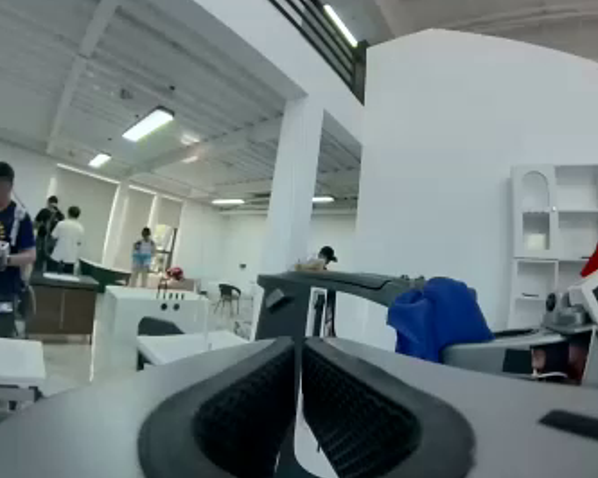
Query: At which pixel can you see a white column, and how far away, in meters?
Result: <290, 198>, 1.84 m
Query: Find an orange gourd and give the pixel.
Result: No orange gourd visible
